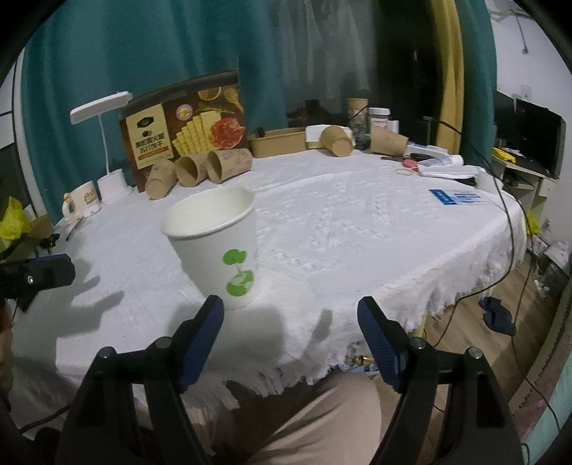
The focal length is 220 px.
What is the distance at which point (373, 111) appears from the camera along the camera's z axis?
536mm

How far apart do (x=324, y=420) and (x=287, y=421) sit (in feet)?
0.19

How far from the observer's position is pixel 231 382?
190 millimetres

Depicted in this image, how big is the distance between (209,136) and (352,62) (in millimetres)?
1204

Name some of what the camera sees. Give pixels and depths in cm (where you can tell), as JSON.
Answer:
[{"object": "white paper cup", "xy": [218, 246], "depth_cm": 13.1}, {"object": "mug", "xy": [80, 204]}]

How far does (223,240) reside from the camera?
13.0cm

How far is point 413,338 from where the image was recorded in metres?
0.07

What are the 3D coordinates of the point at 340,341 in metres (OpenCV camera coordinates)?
(0.046, 0.092, 0.179)

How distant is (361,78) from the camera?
106.6 cm

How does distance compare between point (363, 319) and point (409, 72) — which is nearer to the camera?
point (363, 319)

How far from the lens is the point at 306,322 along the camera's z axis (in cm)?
16.0

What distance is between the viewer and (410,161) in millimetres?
407

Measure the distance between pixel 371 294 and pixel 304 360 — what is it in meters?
0.08

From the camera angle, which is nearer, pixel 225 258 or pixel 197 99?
pixel 225 258

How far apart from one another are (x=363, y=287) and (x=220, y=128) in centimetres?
49.3

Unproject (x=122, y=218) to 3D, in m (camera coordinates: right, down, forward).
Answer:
(-0.356, -0.046, 0.369)

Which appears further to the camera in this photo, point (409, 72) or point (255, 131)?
point (409, 72)

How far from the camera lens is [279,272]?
20.6 centimetres
